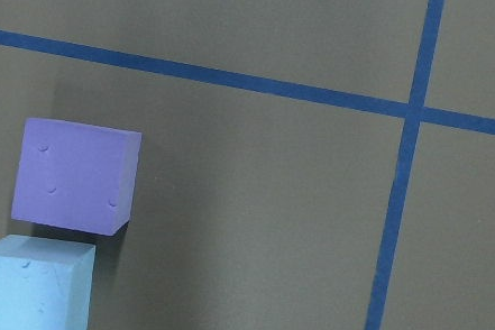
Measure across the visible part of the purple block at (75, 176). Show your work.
Real size ≈ 6.0 cm
Opposite edges: (68, 228), (84, 124)
Size in the image = √((84 - 68)² + (228 - 124)²) = 105 px
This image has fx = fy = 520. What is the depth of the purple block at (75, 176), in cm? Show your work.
Distance = focal length · real size / size in the image = 520 · 6.0 / 105 = 29.7 cm
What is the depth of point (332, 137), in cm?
34.7
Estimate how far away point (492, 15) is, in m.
0.340
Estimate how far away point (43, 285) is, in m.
0.299
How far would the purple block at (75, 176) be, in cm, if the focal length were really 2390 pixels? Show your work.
Distance = focal length · real size / size in the image = 2390 · 6.0 / 105 = 136.6 cm
